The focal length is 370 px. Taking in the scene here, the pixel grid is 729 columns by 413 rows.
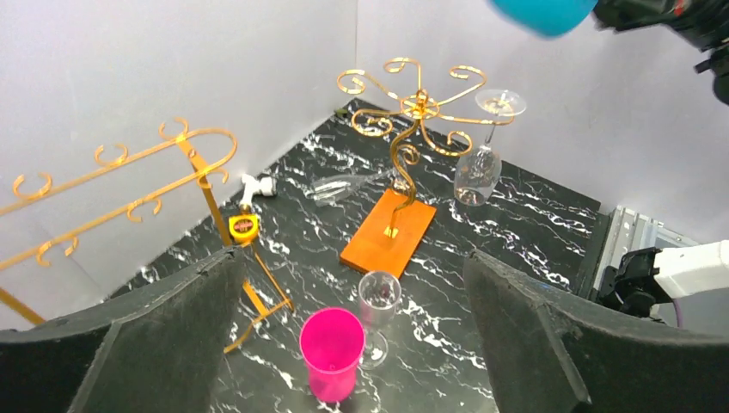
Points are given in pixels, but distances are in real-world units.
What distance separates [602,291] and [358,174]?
49.5 centimetres

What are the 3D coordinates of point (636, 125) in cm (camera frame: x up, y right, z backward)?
(16.9, 55.6, -73.1)

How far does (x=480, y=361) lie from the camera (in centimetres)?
60.5

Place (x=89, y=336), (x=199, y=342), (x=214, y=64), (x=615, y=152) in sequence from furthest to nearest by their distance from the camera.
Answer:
(x=615, y=152)
(x=214, y=64)
(x=199, y=342)
(x=89, y=336)

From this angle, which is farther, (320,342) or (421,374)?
(421,374)

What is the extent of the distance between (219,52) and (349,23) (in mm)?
409

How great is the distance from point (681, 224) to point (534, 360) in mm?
966

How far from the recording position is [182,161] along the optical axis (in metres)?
0.731

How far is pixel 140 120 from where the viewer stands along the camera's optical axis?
23.84 inches

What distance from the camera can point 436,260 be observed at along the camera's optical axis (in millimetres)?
704

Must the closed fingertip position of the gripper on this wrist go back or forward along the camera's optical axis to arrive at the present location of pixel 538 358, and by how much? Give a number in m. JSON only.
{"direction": "back", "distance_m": 0.060}

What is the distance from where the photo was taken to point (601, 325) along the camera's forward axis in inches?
2.84

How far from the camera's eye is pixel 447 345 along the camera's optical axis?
2.008ft

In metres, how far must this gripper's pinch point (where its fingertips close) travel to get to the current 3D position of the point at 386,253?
0.533

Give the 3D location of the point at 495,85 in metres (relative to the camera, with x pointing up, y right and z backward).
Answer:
(0.286, 0.318, -0.852)

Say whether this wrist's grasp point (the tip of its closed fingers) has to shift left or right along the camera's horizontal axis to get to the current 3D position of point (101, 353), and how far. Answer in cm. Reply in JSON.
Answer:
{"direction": "left", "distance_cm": 4.5}

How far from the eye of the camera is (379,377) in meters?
0.568

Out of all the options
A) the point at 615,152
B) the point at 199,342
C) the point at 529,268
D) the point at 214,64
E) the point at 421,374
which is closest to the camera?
the point at 199,342

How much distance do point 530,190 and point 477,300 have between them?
803 mm

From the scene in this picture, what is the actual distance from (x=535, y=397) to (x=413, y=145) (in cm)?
81.1

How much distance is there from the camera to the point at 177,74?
2.027 ft

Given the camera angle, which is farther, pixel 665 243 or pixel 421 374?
pixel 665 243

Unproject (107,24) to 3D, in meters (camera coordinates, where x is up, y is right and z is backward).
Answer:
(0.246, -0.332, -0.487)

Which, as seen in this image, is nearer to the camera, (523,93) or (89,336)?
(89,336)

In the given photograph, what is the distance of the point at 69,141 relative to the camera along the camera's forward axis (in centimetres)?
52.8

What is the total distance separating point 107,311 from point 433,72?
0.953 meters

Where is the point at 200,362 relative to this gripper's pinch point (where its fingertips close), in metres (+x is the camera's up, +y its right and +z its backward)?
(-0.028, -0.045, 0.038)
